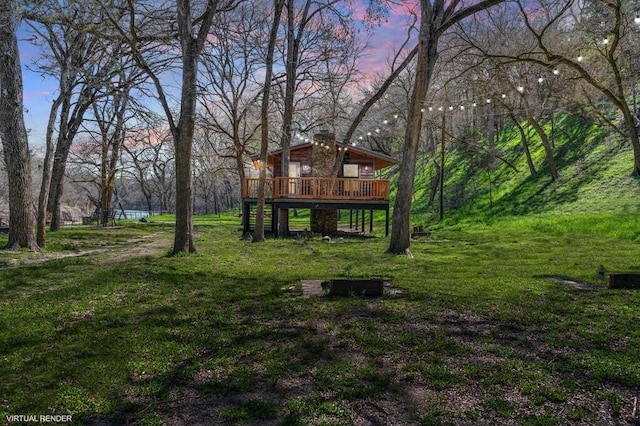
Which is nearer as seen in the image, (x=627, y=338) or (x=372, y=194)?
(x=627, y=338)

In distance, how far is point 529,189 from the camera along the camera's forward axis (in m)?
26.0

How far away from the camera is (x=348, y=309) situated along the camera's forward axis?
596cm

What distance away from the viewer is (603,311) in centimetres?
587

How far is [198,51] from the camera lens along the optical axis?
11.6 meters

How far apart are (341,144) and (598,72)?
48.5 feet

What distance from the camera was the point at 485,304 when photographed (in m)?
6.31

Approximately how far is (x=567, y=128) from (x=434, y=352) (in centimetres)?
3360

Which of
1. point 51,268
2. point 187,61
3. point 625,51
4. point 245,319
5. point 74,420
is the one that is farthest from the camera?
point 625,51

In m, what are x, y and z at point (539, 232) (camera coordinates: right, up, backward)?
(10.18, -0.90, -18.72)

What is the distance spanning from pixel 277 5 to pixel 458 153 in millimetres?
29483

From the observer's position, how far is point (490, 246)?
47.8 feet

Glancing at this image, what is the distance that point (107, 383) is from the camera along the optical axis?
362 cm

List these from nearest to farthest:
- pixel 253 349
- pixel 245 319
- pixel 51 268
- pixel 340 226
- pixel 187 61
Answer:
pixel 253 349 < pixel 245 319 < pixel 51 268 < pixel 187 61 < pixel 340 226

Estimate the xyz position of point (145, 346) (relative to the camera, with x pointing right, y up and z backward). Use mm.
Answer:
(-1943, -1487, -4496)

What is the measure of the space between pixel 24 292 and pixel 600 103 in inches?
1481

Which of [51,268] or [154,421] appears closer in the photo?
[154,421]

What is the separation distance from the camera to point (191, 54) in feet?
37.8

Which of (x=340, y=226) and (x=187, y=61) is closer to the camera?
(x=187, y=61)

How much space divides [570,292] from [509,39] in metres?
19.5

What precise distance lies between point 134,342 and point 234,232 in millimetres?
18229

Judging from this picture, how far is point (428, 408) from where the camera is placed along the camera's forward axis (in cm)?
325

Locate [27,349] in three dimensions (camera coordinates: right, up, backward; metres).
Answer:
(-3.13, -1.46, -4.32)
